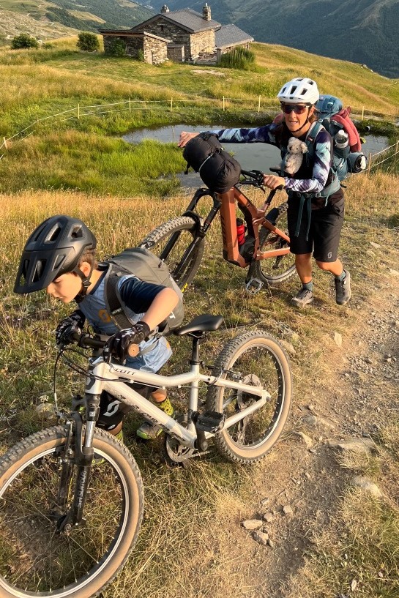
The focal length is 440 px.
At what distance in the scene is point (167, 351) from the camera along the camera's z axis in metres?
3.25

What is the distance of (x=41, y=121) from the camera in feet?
78.3

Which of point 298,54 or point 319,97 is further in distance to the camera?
point 298,54

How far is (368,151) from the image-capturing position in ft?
79.5

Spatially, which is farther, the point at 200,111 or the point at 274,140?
the point at 200,111

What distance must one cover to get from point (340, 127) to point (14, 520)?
491 cm

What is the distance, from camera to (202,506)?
3.16 m

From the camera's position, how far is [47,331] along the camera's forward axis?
4.82 meters

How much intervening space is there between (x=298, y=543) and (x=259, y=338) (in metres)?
1.45

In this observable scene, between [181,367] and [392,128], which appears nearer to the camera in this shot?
[181,367]

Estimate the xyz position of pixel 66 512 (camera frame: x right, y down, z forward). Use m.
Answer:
(-0.78, 1.26, 2.60)

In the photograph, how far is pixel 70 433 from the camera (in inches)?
90.7

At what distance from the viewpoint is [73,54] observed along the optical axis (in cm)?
4694

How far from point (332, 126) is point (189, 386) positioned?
11.9ft

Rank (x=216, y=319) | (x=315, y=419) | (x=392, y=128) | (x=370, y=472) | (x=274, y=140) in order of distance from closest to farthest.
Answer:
(x=216, y=319)
(x=370, y=472)
(x=315, y=419)
(x=274, y=140)
(x=392, y=128)

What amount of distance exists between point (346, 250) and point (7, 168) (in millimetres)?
15523

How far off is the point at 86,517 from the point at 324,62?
7621cm

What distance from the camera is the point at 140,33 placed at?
149 ft

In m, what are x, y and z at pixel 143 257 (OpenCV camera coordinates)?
(-0.37, -0.27, 2.89)

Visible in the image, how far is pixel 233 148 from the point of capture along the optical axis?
80.1 ft

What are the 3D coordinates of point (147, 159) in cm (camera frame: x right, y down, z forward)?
(-244, -656, 2067)

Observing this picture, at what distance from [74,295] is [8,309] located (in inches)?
126

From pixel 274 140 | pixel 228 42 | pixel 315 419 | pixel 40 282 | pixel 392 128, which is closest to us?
pixel 40 282
